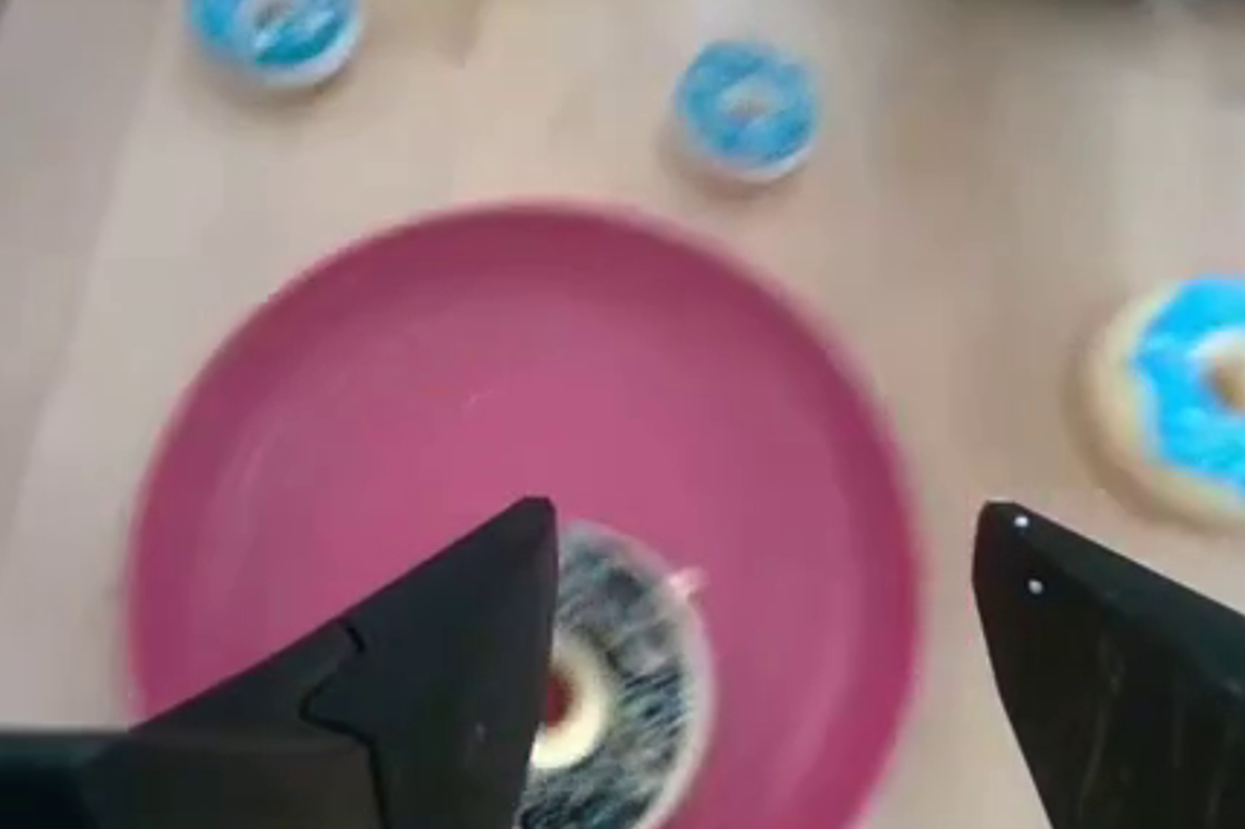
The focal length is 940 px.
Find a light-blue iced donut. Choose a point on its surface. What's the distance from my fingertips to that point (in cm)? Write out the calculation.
Where the fingertips would meet: pixel (775, 560), depth ≈ 10.9 cm
Light-blue iced donut: pixel (274, 18), depth ≈ 28.6 cm
Forward = object depth - fingertip depth = 28.6 - 10.9 = 17.7 cm
Right of the fingertips ≈ -13.7 cm
Down from the fingertips ≈ -13.6 cm
Straight-line distance = √(forward² + right² + down²) = √(17.7² + (-13.7)² + (-13.6)²) = 26.2 cm
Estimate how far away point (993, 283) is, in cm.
32.8
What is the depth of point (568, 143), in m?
0.31
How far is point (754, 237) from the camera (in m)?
0.32
